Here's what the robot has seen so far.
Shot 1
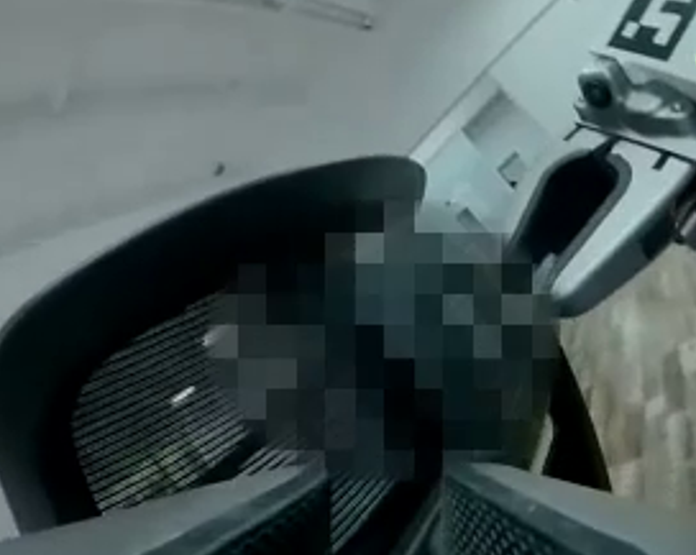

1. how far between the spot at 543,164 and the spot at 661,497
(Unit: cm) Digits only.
173.0
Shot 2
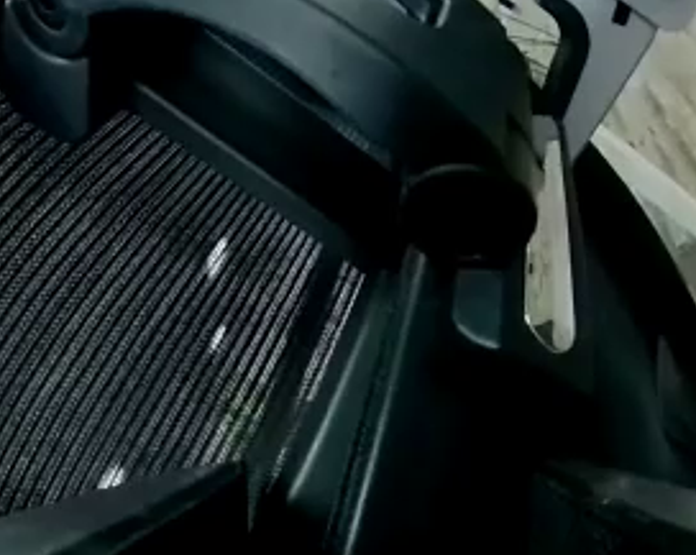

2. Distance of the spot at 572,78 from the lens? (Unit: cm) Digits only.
13.5
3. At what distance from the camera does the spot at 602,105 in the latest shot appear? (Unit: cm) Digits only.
13.7
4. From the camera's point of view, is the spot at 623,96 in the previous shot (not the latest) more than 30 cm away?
no
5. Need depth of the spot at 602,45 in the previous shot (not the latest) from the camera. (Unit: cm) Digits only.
16.9
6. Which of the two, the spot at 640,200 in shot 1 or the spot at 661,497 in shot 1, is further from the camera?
spot at 661,497 in shot 1
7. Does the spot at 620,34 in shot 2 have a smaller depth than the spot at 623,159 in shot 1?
yes
